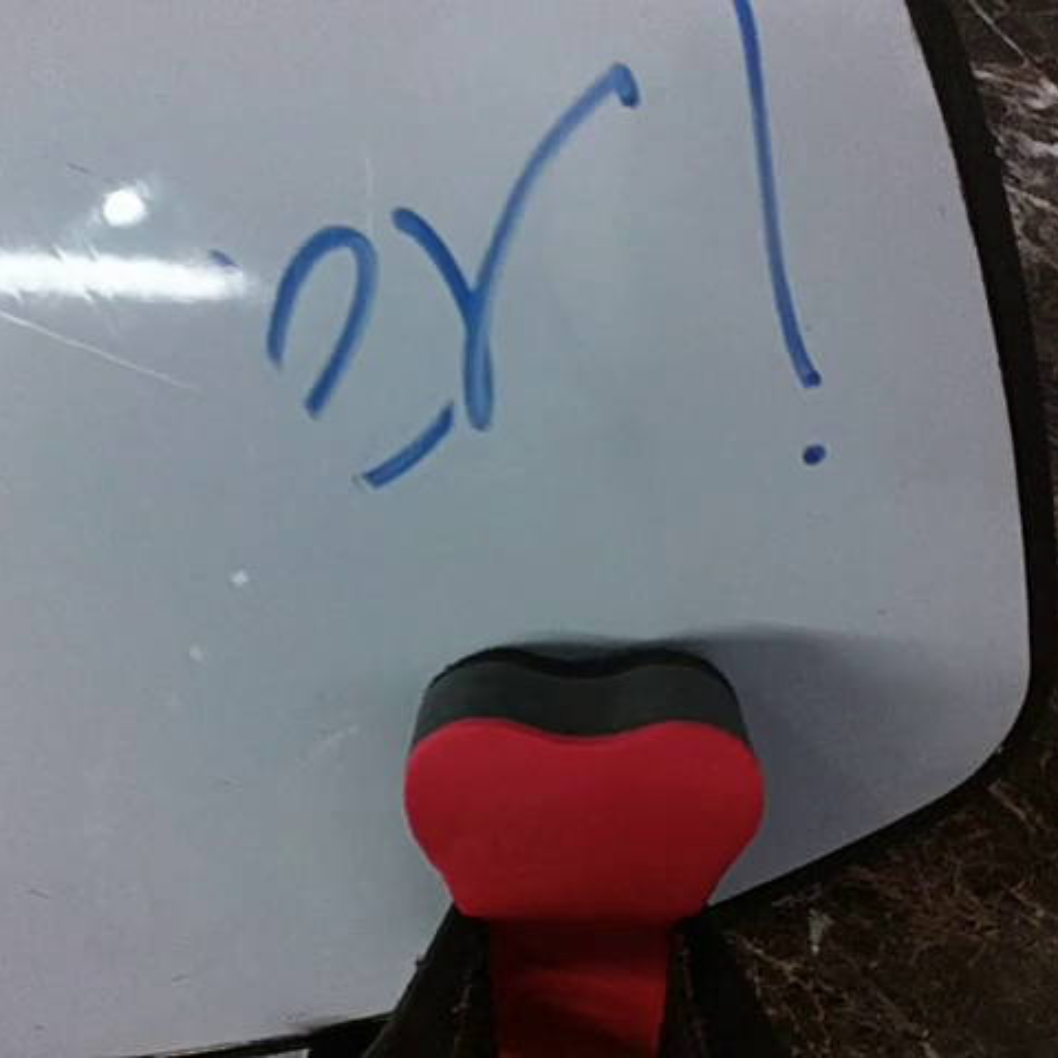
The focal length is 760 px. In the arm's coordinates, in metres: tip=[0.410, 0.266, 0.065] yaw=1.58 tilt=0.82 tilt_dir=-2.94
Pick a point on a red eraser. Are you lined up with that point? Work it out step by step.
Red eraser: at (583, 799)
Where the gripper would land if it went straight down: (578, 913)
Error right in the picture ≈ 0.005 m
Error up in the picture ≈ 0.016 m
Picture right, in the arm's axes = (cos(yaw), sin(yaw)) = (cos(1.58), sin(1.58)) = (-0.009, 1.000)
Picture up, in the arm's axes = (-sin(yaw), cos(yaw)) = (-1.000, -0.009)
Move = error right × picture right + error up × picture up = 0.005 × (-0.009, 1.000) + 0.016 × (-1.000, -0.009) = (-0.016, 0.005) m
New position = tip + move = (0.410, 0.266) + (-0.016, 0.005) = (0.394, 0.271) m
Distance to move = √((-0.016)² + 0.005²) = 0.017 m
Lined up (within 0.02 m)? 0.017 < 0.02, so yes
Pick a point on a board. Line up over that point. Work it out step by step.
Board: at (155, 662)
Where the gripper would land if it went straight down: (578, 913)
Error right in the picture ≈ -0.048 m
Error up in the picture ≈ 0.029 m
Picture right, in the arm's axes = (cos(yaw), sin(yaw)) = (cos(1.58), sin(1.58)) = (-0.009, 1.000)
Picture up, in the arm's axes = (-sin(yaw), cos(yaw)) = (-1.000, -0.009)
Move = error right × picture right + error up × picture up = -0.048 × (-0.009, 1.000) + 0.029 × (-1.000, -0.009) = (-0.029, -0.048) m
New position = tip + move = (0.410, 0.266) + (-0.029, -0.048) = (0.381, 0.218) m
Distance to move = √((-0.029)² + (-0.048)²) = 0.056 m
Lined up already (within 0.02 m)? 0.056 ≥ 0.02, so no
